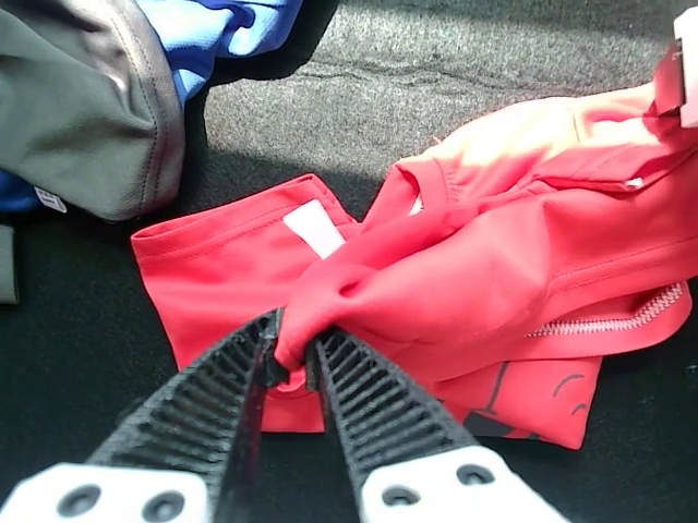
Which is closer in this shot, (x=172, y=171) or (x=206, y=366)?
(x=206, y=366)

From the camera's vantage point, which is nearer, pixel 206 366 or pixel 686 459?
pixel 206 366

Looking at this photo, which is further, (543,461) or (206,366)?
(543,461)

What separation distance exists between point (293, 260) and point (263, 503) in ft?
0.42

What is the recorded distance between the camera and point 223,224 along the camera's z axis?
0.25 meters

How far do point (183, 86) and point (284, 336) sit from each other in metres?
0.18

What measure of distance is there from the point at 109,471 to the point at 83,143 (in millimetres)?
199

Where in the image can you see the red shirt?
(480, 274)

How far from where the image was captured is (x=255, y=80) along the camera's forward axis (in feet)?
0.88

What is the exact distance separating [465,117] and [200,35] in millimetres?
135

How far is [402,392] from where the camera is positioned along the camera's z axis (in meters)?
0.10

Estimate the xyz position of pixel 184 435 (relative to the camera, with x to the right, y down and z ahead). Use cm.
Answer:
(-2.7, 3.2, 8.8)

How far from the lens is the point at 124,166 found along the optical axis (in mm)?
236

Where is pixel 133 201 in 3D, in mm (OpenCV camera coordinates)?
(-98, -26, 241)

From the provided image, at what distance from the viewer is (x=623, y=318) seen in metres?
0.20

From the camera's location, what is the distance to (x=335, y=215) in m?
0.24

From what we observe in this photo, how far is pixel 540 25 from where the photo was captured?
241mm

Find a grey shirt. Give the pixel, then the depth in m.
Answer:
(86, 98), 0.230 m

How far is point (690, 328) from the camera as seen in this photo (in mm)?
232
